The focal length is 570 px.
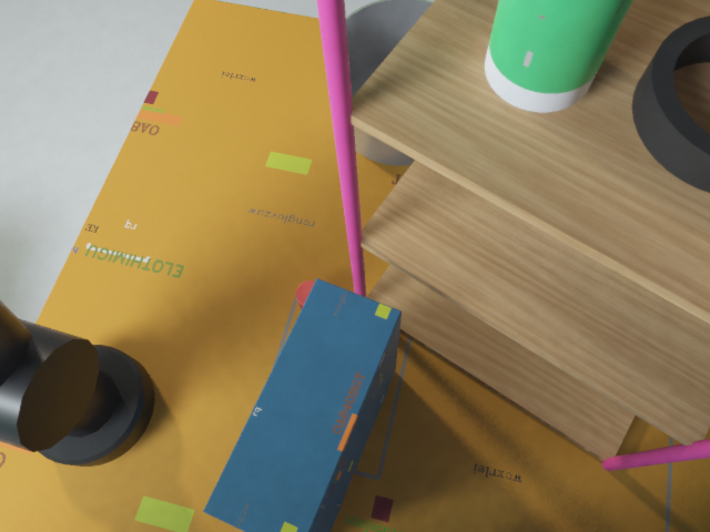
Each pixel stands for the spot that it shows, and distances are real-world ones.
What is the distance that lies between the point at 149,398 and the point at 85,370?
0.391 feet

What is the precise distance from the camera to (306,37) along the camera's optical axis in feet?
2.50

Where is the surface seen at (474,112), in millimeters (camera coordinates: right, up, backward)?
(64, 82, -301)

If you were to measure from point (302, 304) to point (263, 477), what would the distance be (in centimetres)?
23.5

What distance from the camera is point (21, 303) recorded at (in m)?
1.64

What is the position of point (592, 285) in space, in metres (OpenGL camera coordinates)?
(0.184, -0.015, -0.430)

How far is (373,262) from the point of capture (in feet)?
2.07

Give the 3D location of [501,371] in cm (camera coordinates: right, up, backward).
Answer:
(15.0, -10.7, -56.9)

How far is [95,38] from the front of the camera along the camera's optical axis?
2011mm

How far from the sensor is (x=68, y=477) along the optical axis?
0.56 meters

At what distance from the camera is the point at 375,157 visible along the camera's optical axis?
0.67 meters

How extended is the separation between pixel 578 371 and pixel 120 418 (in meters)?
0.41

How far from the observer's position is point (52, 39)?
6.616 ft

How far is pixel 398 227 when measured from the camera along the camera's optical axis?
1.498ft

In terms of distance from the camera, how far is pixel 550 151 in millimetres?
289
